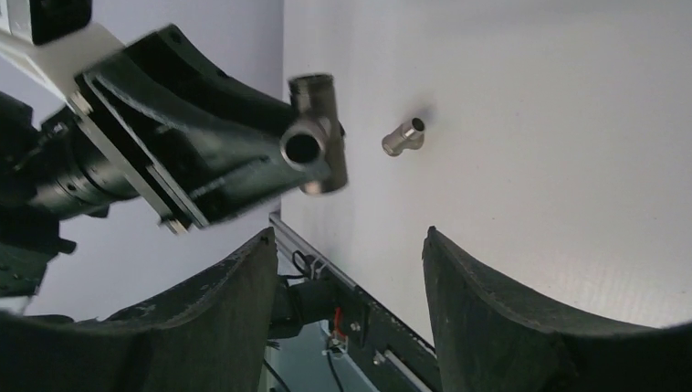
depth diff the spot at pixel x=380, y=325 - the spot at pixel x=566, y=292	0.23 meters
greater camera distance (the spot at pixel x=95, y=27, the spot at pixel x=351, y=375)	the spot at pixel x=351, y=375
the spot at pixel x=173, y=189 camera distance	0.21 meters
the spot at pixel x=161, y=15 → the spot at pixel x=173, y=189 length	0.60 meters
the spot at pixel x=161, y=15 camera distance	0.68 meters
the spot at pixel x=277, y=37 distance from lens	0.78 meters
